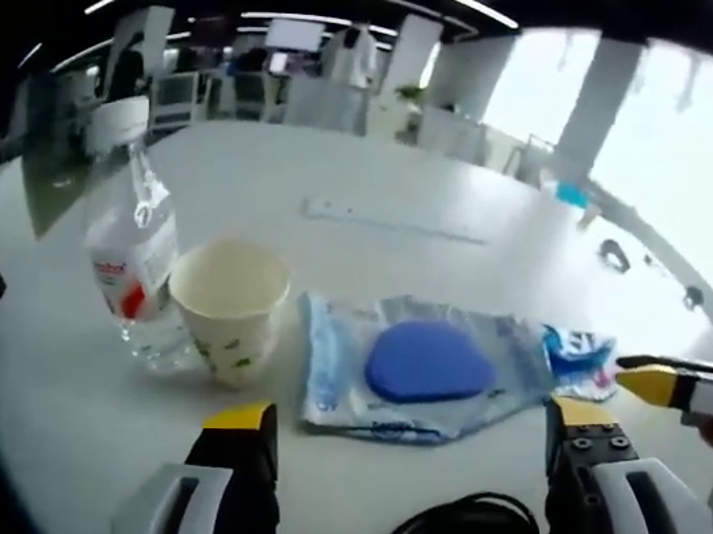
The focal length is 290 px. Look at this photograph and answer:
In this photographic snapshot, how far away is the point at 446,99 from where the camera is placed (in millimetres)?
4513

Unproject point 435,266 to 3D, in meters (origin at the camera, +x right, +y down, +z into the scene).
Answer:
(0.098, -0.001, 0.350)

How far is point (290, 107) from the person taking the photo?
123.2 centimetres

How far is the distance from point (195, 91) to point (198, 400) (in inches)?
105.36

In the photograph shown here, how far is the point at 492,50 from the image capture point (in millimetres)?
3237

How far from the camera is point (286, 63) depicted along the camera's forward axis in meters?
2.457

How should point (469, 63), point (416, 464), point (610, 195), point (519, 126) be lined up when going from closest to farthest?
point (416, 464) < point (610, 195) < point (519, 126) < point (469, 63)

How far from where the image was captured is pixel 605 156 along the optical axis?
1.761 m

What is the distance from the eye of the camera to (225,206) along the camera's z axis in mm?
368

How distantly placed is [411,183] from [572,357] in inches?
18.22

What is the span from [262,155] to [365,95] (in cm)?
105.2

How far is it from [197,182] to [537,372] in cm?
53.1

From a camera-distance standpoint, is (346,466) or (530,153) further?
(530,153)

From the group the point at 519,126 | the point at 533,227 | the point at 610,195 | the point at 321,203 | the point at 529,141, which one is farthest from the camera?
the point at 519,126

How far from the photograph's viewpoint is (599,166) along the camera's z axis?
6.013ft

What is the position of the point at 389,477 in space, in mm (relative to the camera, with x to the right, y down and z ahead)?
(16, 133, 146)

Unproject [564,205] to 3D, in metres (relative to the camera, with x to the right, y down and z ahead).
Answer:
(0.857, -0.277, 0.962)

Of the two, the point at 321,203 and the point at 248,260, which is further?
the point at 321,203

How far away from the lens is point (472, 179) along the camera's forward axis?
773 millimetres

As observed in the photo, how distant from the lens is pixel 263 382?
18.7 cm

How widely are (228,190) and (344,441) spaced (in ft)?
1.263

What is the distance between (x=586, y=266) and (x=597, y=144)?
2.471m
